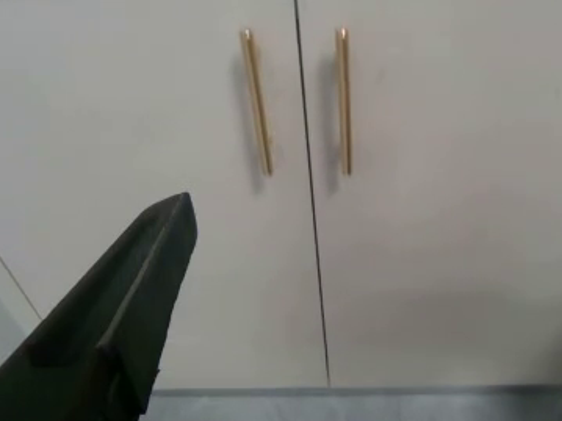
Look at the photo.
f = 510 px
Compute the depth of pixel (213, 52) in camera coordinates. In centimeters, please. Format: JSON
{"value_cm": 44.5}
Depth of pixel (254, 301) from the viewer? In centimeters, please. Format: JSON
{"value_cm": 65.0}
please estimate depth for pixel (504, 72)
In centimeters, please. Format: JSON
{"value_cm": 42.7}
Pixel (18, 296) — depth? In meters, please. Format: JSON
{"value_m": 0.682}
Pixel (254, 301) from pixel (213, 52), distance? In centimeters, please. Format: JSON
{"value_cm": 32.2}
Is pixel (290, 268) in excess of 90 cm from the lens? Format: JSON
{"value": false}
